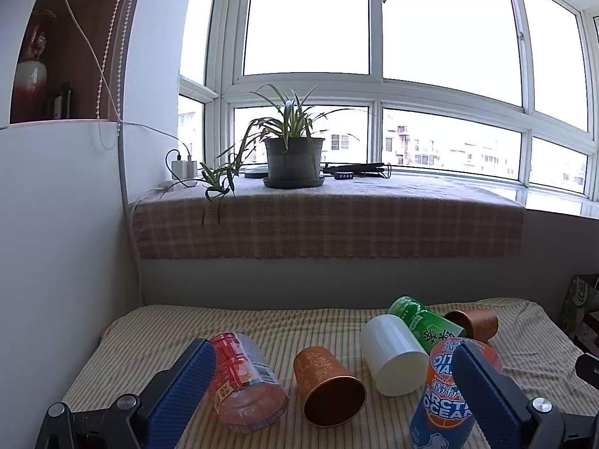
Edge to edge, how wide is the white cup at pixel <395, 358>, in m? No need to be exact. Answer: 0.06 m or so.
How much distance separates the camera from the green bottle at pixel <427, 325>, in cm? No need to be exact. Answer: 38 cm or so.
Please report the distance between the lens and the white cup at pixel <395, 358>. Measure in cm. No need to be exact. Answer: 30 cm or so.
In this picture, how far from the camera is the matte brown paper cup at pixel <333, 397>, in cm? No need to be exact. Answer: Approximately 30 cm.
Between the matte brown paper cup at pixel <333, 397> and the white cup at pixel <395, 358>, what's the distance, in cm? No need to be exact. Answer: Estimated: 8 cm.
